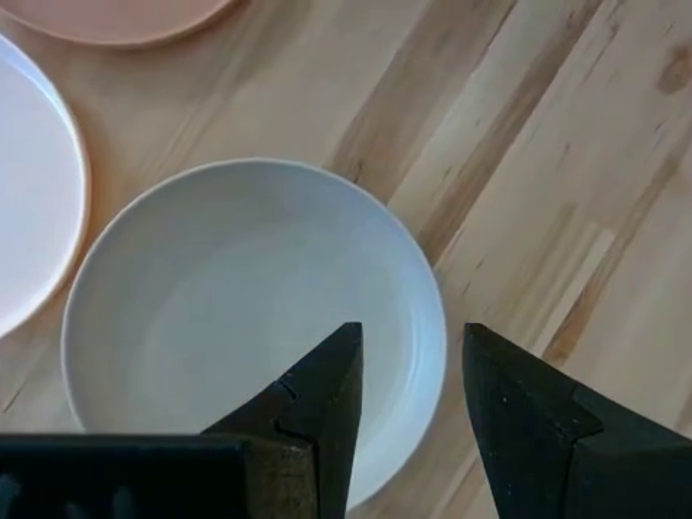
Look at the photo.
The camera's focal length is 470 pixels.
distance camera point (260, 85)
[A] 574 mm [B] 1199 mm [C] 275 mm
[C] 275 mm
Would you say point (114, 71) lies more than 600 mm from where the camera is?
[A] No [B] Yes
[A] No
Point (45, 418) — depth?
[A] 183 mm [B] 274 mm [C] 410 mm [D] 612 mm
[B] 274 mm
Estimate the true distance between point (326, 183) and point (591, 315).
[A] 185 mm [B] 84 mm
[A] 185 mm
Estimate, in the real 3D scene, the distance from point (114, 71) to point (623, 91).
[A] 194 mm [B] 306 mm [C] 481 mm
[B] 306 mm
